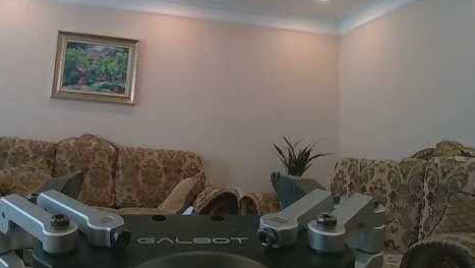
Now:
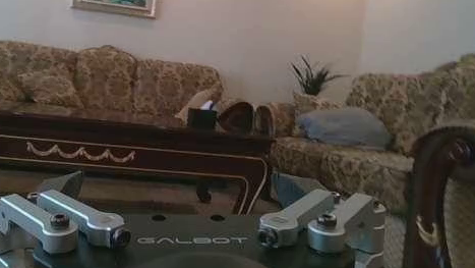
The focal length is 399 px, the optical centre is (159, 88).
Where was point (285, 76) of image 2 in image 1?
[268, 157]
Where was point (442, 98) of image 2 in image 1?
[425, 189]
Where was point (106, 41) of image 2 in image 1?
[86, 130]
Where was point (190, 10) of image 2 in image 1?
[169, 95]
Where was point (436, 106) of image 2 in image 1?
[420, 197]
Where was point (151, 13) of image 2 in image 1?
[130, 100]
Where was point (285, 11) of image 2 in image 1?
[262, 91]
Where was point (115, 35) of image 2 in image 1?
[95, 123]
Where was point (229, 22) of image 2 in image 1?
[208, 105]
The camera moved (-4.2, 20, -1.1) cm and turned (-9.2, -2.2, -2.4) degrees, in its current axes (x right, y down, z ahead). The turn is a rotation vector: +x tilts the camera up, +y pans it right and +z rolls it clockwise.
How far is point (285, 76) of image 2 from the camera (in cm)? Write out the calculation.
In image 1: (268, 157)
Lens distortion: small
Corrected for the turn = (268, 157) rotated by (9.2, 2.2, 2.4) degrees = (281, 97)
Parallax in y = 97 - 76 = 21 px
Pixels from centre = 97 - 88 = 9 px
Depth = (focal length * move down - pixels from centre * move ahead) / parallax = (399 * 20 - 9 * (-1.1)) / 21 = (7980 - (-9.9)) / 21 = 7989.9 / 21 = 380.5 cm
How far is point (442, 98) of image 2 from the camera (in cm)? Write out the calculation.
In image 1: (425, 189)
Lens distortion: too large to triangulate
Depth ~ 205.4 cm
